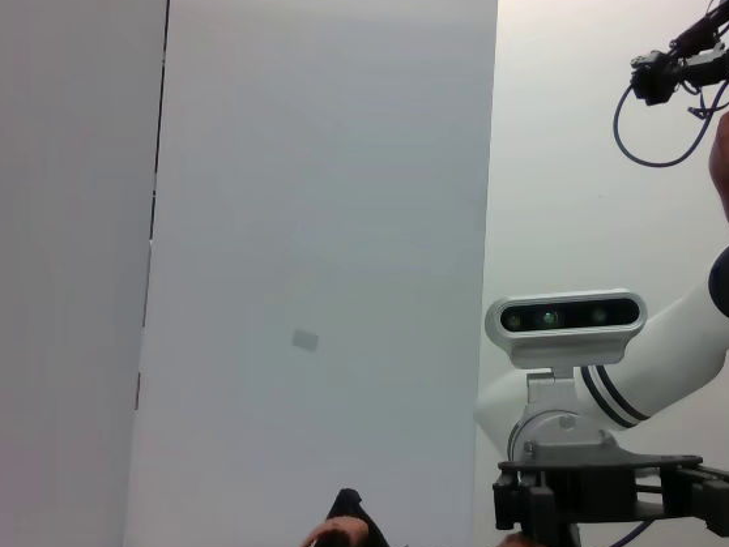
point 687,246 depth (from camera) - 2.11 m
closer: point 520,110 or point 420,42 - point 420,42
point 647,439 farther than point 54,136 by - 1.33 m
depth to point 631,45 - 2.20 m
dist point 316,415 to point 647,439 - 1.45 m
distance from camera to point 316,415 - 0.93 m
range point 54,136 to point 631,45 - 1.81 m
